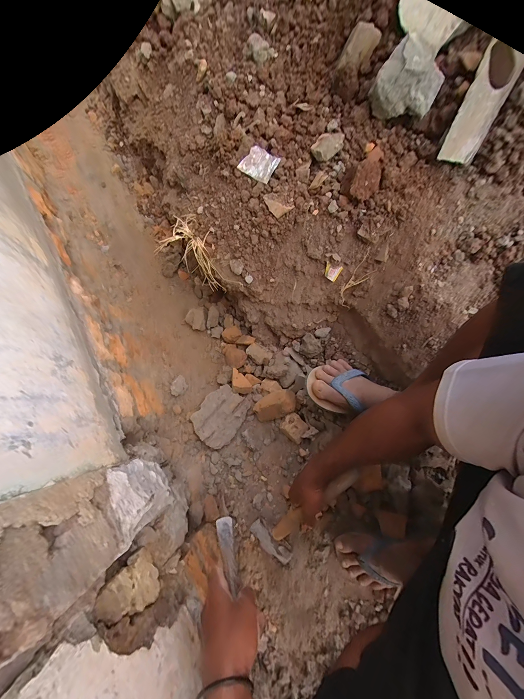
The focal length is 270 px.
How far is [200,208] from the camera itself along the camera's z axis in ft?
2.109

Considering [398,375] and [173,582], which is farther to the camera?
[398,375]

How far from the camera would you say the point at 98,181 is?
96.5 cm

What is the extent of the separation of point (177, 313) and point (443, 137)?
73.7 centimetres

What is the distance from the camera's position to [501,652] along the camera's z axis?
192 mm

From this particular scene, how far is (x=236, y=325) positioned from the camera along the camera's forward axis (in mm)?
749

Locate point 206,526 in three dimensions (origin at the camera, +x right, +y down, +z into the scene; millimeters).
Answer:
(-131, 416, 631)

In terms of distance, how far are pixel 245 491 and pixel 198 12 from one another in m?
1.252

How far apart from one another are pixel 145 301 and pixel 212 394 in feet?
1.208

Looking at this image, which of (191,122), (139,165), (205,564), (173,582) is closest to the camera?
(173,582)

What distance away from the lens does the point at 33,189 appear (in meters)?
0.751

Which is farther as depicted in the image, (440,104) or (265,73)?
(265,73)

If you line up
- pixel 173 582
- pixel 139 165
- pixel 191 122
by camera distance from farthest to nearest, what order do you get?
pixel 139 165 > pixel 191 122 > pixel 173 582

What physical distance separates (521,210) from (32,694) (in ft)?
2.853

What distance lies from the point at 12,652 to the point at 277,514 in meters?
0.568

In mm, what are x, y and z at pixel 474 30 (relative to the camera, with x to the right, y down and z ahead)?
(379, -568, 479)

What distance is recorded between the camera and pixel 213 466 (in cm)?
68.7

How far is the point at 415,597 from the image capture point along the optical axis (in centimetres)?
37.1

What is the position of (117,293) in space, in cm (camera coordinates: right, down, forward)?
(-44.5, -17.2, 82.6)

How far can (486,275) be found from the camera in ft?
1.696

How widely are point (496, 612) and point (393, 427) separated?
19.9 cm

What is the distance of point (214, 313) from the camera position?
0.754 metres

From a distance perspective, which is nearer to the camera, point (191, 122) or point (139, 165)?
point (191, 122)
